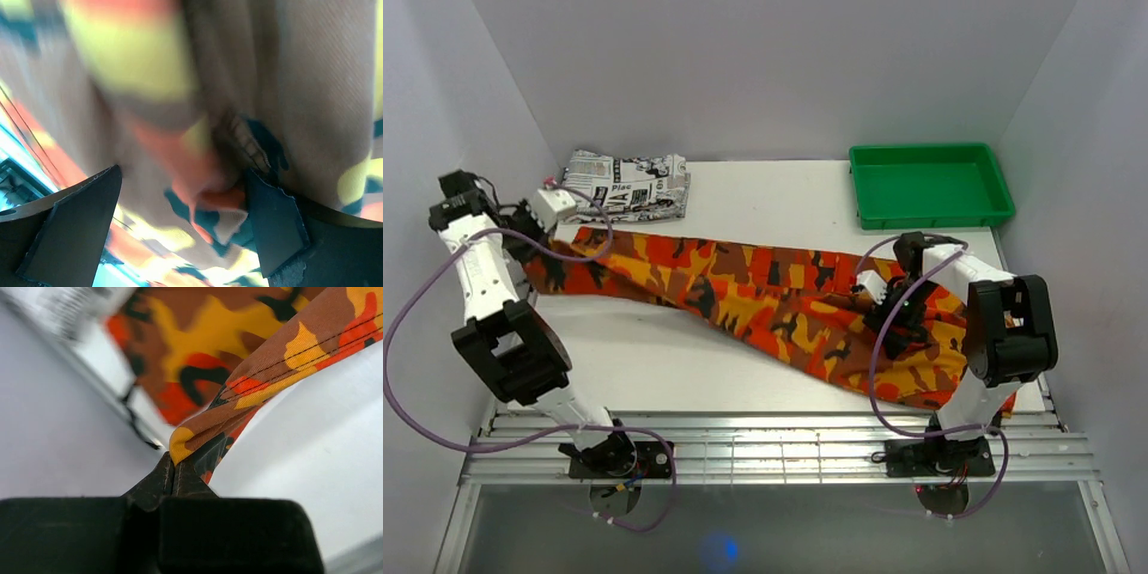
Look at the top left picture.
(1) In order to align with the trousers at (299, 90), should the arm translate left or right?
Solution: It's right for the trousers at (299, 90).
